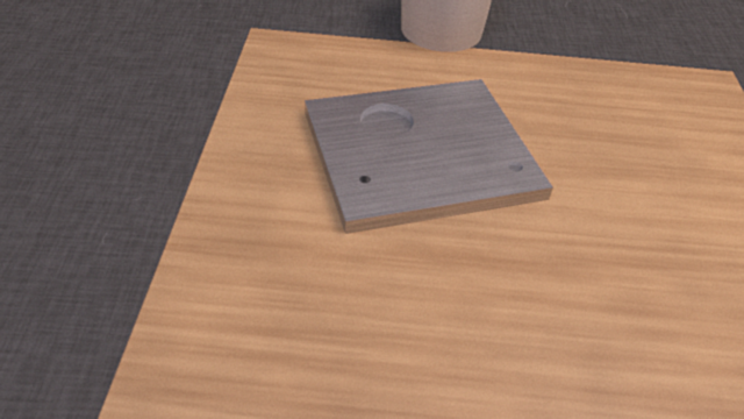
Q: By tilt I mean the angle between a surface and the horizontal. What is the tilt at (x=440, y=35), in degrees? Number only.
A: 86
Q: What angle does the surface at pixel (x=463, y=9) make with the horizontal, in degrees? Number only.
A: 87
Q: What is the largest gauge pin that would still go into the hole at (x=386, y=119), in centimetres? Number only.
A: 3.4
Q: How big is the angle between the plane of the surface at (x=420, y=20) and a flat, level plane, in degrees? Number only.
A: 86
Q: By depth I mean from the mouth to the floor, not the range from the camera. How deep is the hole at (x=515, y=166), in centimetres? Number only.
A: 0.3
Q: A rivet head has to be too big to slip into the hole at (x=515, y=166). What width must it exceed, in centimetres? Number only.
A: 0.9
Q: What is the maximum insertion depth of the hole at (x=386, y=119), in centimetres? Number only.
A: 0.6
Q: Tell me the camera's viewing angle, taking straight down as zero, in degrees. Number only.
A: 45
